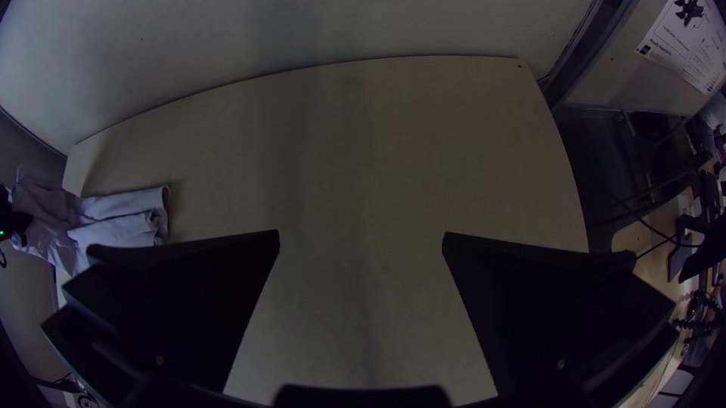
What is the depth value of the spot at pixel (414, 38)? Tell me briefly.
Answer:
The camera is separated from the spot at pixel (414, 38) by 0.357 meters.
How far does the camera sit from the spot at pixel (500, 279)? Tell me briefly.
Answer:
The z-distance from the camera to the spot at pixel (500, 279) is 0.065 meters.
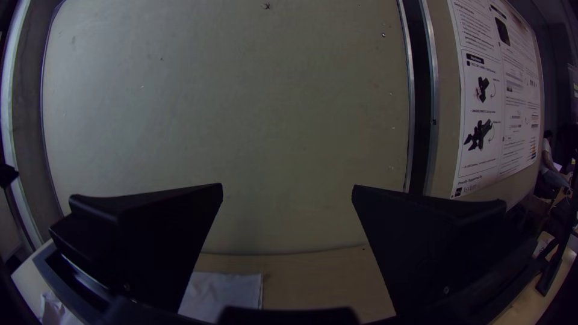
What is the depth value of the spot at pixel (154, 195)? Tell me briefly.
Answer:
The camera is separated from the spot at pixel (154, 195) by 0.061 meters.
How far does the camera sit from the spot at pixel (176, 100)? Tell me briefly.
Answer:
The z-distance from the camera to the spot at pixel (176, 100) is 0.466 meters.
